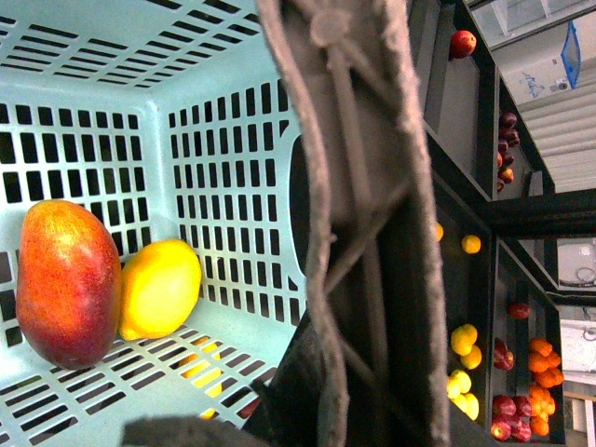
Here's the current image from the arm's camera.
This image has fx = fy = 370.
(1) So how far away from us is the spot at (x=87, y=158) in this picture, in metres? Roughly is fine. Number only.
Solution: 0.29
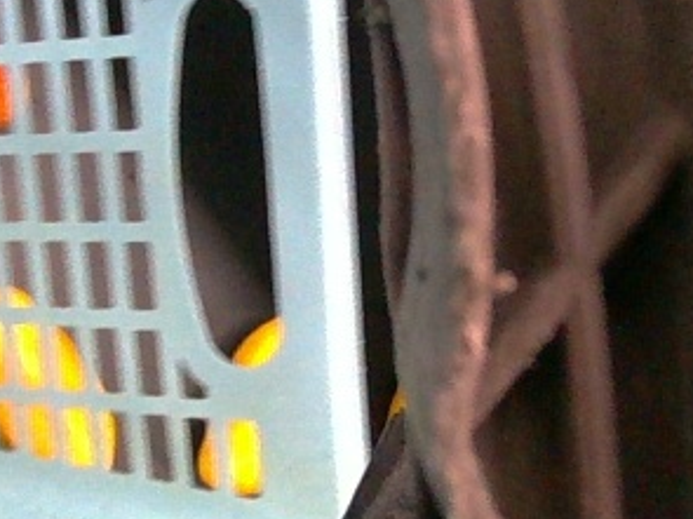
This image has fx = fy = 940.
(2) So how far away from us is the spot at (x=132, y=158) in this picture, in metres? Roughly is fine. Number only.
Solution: 0.30
